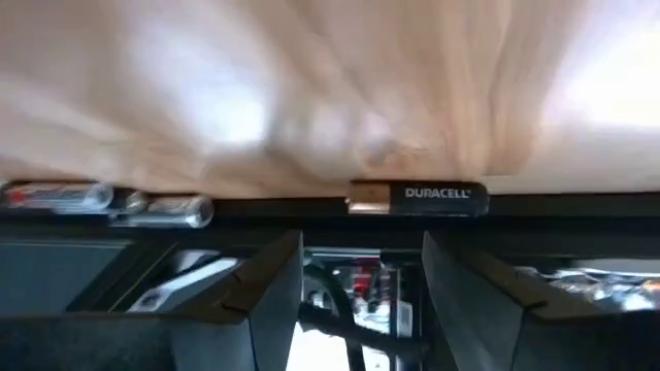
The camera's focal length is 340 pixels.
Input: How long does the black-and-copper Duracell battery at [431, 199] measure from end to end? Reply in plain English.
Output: Roughly 45 millimetres.
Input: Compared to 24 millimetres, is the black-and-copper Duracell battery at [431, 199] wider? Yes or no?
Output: no
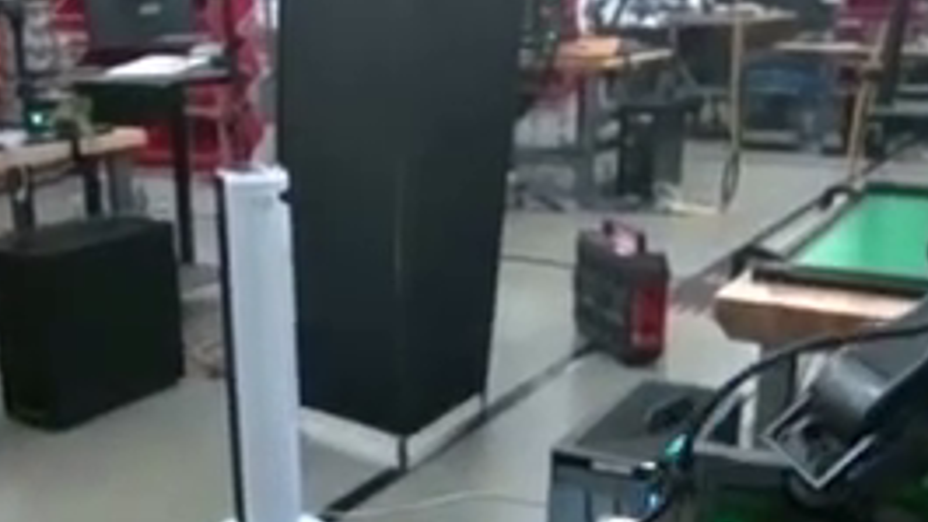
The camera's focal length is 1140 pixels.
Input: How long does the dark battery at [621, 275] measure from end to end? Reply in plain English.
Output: Roughly 527 millimetres.
